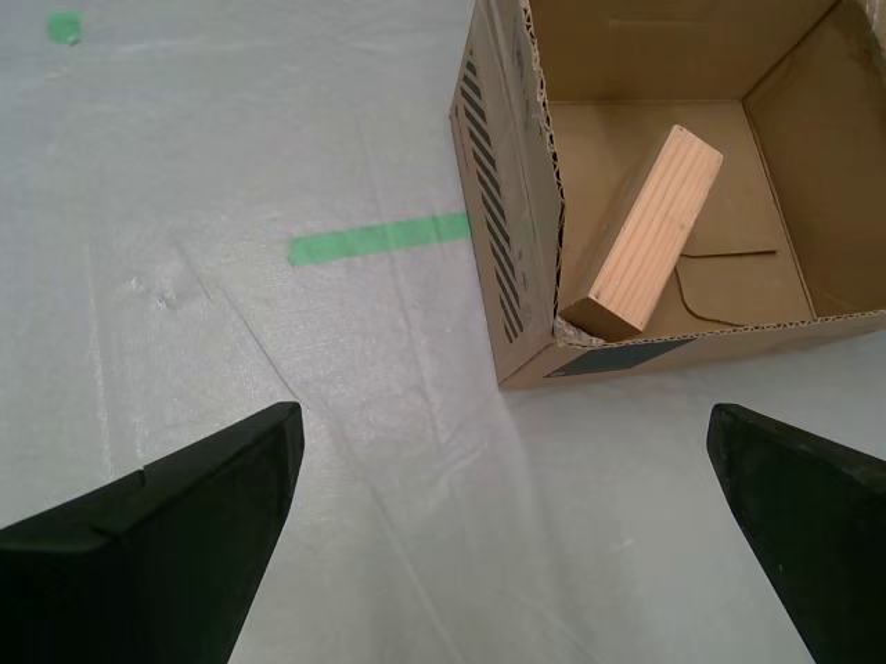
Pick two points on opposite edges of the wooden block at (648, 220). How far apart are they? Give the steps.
Actual size ≈ 12.9 cm
Edge pixels: (596, 335), (690, 131)
Apparent size = √((690 - 596)² + (335 - 131)²) = 225 px
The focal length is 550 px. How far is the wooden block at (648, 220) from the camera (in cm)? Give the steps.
Depth = focal length × actual size / apparent size = 550 × 12.9 / 225 = 31.5 cm
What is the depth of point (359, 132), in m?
0.36
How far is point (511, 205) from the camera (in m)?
0.26
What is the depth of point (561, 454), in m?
0.32
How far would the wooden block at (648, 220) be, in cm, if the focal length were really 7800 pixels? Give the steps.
Depth = focal length × actual size / apparent size = 7800 × 12.9 / 225 = 447.2 cm
